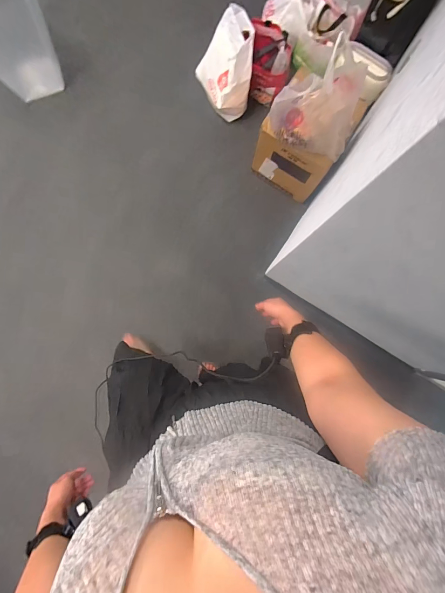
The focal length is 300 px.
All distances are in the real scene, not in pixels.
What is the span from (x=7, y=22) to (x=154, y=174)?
770 mm

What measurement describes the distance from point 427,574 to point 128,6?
2.136 m

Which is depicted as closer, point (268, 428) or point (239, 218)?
point (268, 428)

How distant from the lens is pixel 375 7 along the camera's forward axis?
143.2cm

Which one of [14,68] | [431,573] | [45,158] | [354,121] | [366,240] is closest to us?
[431,573]

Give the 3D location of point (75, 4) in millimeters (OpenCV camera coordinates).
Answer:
(-677, -1345, 1374)

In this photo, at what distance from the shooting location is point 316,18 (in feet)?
4.363

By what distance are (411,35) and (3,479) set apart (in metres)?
2.894

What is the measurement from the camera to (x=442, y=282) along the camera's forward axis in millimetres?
657

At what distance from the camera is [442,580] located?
0.150 meters

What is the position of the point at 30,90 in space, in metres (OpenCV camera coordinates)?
(-0.898, -0.965, 1.397)

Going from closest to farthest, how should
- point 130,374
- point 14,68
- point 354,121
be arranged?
point 130,374
point 354,121
point 14,68

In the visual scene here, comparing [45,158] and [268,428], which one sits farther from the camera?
[45,158]

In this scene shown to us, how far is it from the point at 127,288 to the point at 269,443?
130.5cm

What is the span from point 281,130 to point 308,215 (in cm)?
40.1

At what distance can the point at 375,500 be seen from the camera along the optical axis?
0.199 m

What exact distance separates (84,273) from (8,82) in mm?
909

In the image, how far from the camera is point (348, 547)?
17.4 centimetres

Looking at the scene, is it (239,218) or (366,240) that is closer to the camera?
(366,240)

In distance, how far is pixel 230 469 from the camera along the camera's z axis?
23.1 cm

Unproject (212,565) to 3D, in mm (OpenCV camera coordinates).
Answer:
(-7, 180, 199)

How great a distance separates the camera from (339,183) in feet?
3.883

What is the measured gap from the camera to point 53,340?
1466 millimetres
